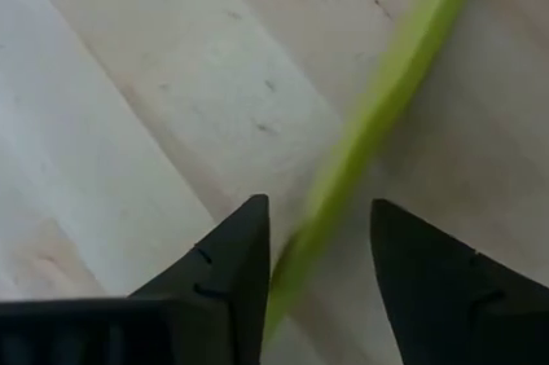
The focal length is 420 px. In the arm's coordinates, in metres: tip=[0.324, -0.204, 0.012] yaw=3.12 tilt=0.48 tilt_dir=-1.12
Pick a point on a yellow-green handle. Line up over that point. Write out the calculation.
Yellow-green handle: at (315, 211)
Where the gripper would land: (325, 217)
Gap right in the picture ~ -0.002 m
Gap up in the picture ~ 0.002 m
Picture right, in the arm's axes = (cos(yaw), sin(yaw)) = (cos(3.12), sin(3.12)) = (-1.000, 0.022)
Picture up, in the arm's axes = (-sin(yaw), cos(yaw)) = (-0.022, -1.000)
Move = gap right * picture right + gap up * picture up = -0.002 * (-1.000, 0.022) + 0.002 * (-0.022, -1.000) = (0.002, -0.002) m
Target = tip + move = (0.324, -0.204) + (0.002, -0.002) = (0.326, -0.206) m
Distance to move = sqrt(0.002**2 + (-0.002)**2) = 0.003 m
Lined up already (within 0.02 m)? 0.003 < 0.02, so yes
